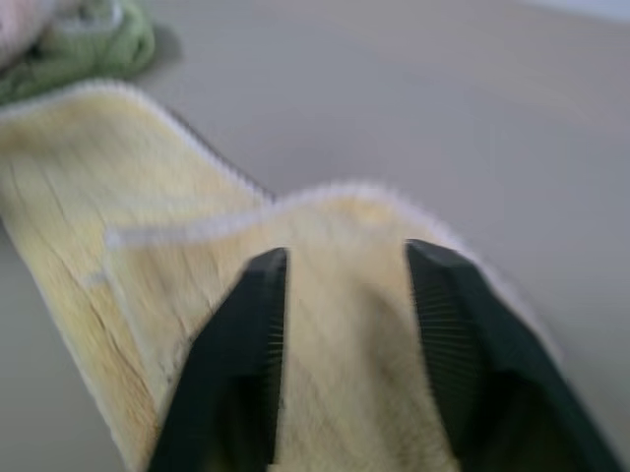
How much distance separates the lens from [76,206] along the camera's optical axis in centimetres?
19.6

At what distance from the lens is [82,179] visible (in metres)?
0.215

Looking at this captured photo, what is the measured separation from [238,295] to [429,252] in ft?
0.146

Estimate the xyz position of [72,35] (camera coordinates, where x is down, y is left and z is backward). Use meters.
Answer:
(-0.147, 0.175, -0.283)

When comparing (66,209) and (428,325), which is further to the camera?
(66,209)

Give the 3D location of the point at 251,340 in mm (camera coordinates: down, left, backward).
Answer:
(18, 10, -65)

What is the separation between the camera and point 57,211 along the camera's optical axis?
19.4 cm

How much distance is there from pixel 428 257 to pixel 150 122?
22.8 cm

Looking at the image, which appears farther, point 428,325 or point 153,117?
point 153,117

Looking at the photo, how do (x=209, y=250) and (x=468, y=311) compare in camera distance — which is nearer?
(x=468, y=311)

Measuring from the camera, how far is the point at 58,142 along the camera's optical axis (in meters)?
0.238

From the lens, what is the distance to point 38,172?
0.718 ft

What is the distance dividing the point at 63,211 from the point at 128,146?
62 mm

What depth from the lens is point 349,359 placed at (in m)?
0.114

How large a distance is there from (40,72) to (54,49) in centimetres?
2.0

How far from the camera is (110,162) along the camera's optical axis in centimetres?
22.6

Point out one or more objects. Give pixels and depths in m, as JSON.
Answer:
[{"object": "towel", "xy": [335, 324], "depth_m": 0.125}]

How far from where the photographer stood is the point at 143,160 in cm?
22.5
